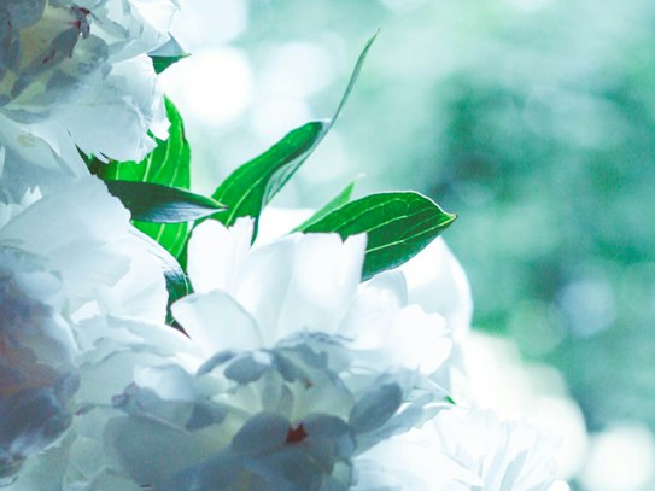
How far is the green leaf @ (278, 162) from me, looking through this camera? 840 millimetres
